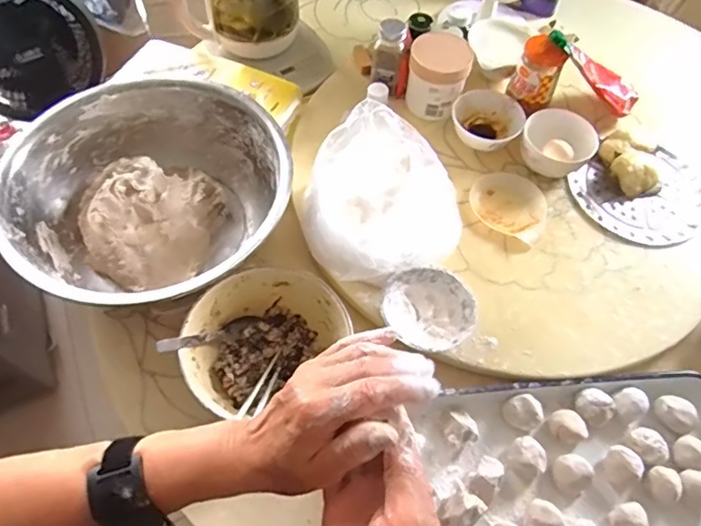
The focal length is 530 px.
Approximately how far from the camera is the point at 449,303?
703 mm

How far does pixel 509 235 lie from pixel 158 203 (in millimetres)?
511

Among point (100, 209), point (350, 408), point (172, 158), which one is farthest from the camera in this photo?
point (172, 158)

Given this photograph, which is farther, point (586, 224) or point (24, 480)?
point (586, 224)

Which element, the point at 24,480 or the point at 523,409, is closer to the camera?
the point at 24,480

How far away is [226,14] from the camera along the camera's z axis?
954mm

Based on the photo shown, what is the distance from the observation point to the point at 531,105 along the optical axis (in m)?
0.865

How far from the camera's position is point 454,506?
1.944 feet

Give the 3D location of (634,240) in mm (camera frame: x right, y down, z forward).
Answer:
(420, -33, 780)

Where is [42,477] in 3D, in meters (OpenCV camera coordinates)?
(-0.206, 0.144, 0.354)

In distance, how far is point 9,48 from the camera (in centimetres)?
94.1

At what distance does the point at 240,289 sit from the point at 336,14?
0.716m

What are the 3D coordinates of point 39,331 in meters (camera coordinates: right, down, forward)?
(-0.831, 0.184, 1.413)

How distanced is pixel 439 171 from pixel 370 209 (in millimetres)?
130

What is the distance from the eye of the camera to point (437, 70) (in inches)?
32.31

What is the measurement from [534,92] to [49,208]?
0.762 meters

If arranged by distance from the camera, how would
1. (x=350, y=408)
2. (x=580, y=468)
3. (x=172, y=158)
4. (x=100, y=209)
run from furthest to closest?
(x=172, y=158) → (x=100, y=209) → (x=580, y=468) → (x=350, y=408)

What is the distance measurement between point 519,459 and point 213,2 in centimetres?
88.1

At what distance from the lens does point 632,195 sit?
32.00 inches

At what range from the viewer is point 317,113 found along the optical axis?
0.900 m

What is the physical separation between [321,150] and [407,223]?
0.482 ft

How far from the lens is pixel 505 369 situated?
674 millimetres
